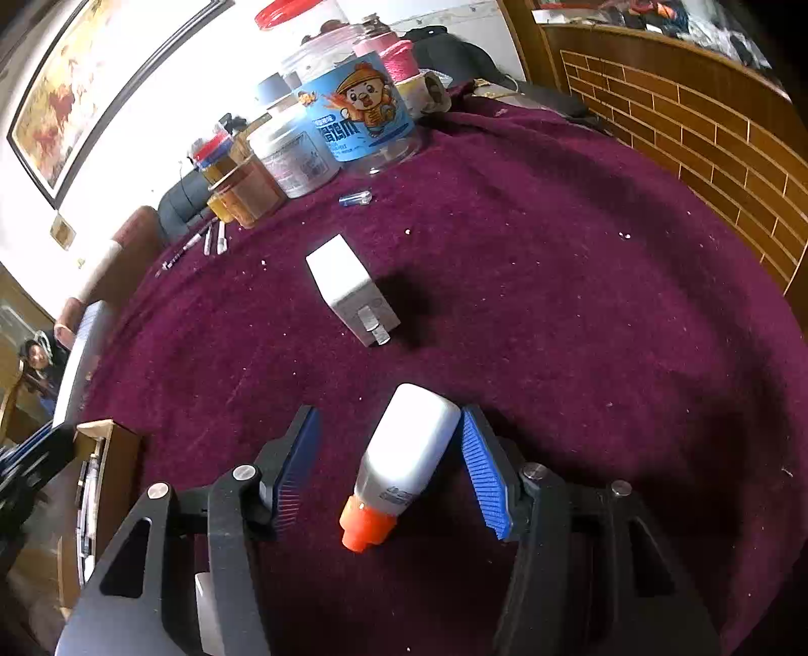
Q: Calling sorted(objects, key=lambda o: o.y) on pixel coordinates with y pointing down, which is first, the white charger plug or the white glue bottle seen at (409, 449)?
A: The white charger plug
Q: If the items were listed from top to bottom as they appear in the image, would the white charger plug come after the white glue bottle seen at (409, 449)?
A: No
